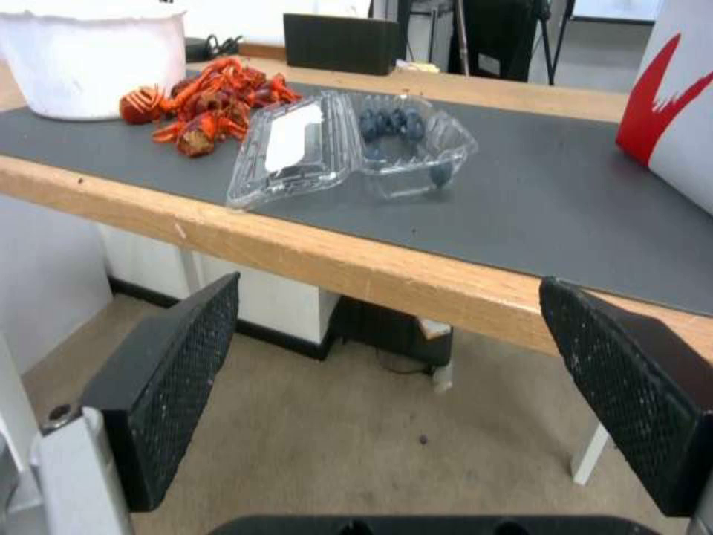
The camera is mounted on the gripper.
far object the spot at column 665, row 154 vs the spot at column 266, row 281 = spot at column 266, row 281
depth at the spot at column 76, row 310 (inches) = 52.9
the spot at column 603, row 463 distance to camera (inches) = 40.2
real distance the spot at column 114, row 461 to the spot at column 295, row 398 (inches) = 44.9
more distant of the spot at column 295, row 398 / the spot at column 430, row 36 = spot at column 430, row 36
the spot at column 114, row 461 camera range (inches) = 2.8
